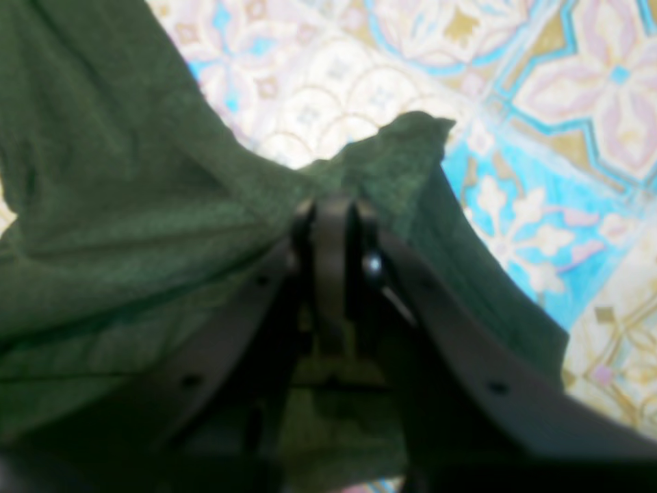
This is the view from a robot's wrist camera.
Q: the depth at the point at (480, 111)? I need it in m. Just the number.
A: 0.178
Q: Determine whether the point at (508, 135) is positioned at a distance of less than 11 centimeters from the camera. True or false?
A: False.
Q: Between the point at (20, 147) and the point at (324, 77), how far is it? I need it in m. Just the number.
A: 0.183
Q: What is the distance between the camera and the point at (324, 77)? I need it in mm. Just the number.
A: 198
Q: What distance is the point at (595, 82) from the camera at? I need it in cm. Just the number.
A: 16.6
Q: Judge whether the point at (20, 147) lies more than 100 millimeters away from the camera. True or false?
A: True.
